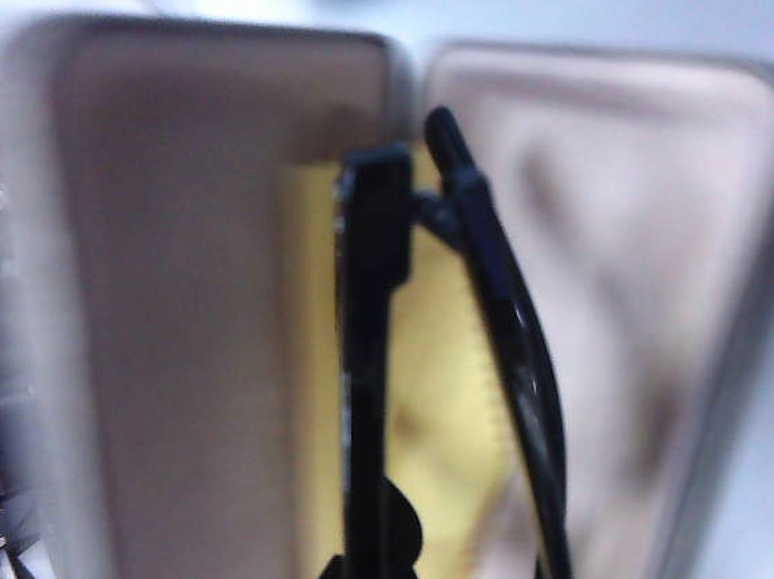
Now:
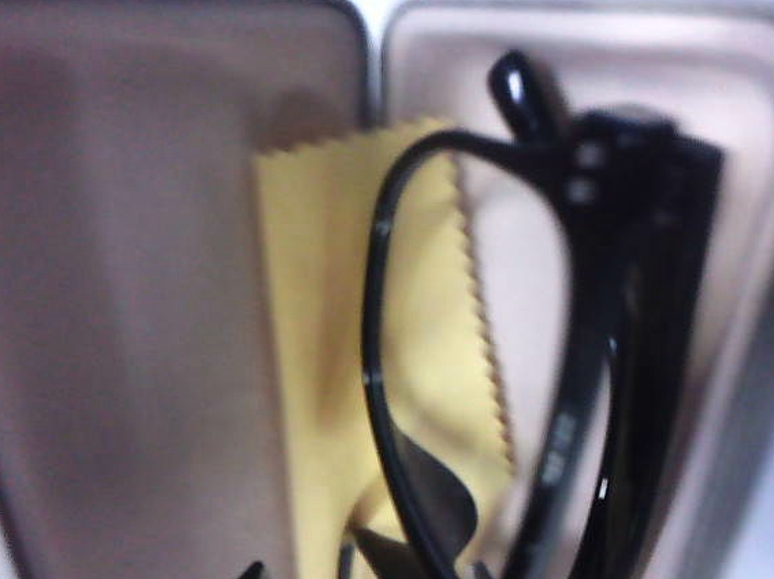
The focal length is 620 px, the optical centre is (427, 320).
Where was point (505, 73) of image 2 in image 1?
moved
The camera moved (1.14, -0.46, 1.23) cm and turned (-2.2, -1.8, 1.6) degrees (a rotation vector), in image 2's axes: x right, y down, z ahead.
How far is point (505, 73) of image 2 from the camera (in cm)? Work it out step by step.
Match in image 1: it moved, so can't triangulate
Depth by eye ≈ 9.1 cm
